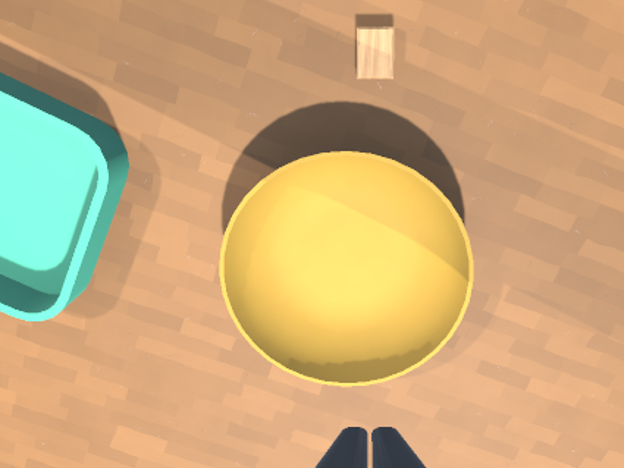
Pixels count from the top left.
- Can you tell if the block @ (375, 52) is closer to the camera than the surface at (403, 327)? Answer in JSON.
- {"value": true}
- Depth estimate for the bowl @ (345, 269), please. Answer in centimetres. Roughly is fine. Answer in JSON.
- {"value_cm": 45}
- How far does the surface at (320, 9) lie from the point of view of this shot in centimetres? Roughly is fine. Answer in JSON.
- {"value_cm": 39}
